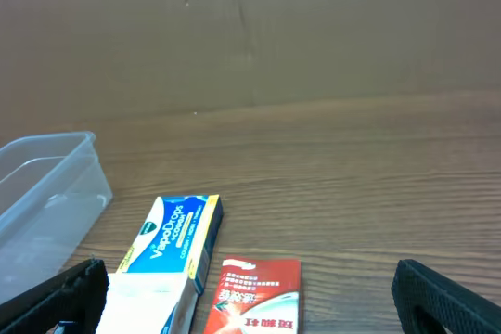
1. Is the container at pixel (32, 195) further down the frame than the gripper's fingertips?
no
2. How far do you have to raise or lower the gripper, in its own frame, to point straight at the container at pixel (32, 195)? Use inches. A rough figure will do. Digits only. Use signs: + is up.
-3
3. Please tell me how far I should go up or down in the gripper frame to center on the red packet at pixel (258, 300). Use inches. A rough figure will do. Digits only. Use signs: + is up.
-5
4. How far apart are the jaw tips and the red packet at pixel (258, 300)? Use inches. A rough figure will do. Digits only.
6
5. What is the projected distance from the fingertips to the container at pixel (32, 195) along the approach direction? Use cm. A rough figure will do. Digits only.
18
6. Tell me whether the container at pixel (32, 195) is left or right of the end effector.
left
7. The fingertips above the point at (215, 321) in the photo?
yes
